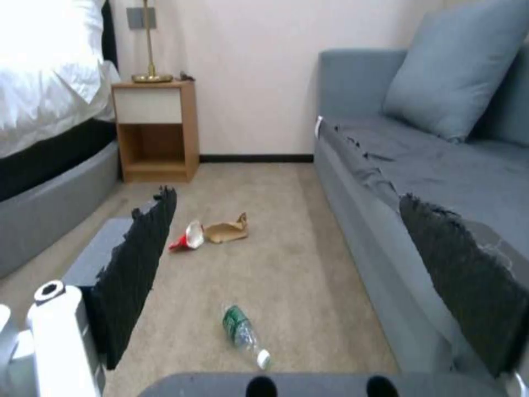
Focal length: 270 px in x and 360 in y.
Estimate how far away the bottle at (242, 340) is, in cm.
69.3
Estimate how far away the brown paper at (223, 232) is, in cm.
108.6
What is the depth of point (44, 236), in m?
1.05
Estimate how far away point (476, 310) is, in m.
0.08
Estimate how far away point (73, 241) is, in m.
1.11
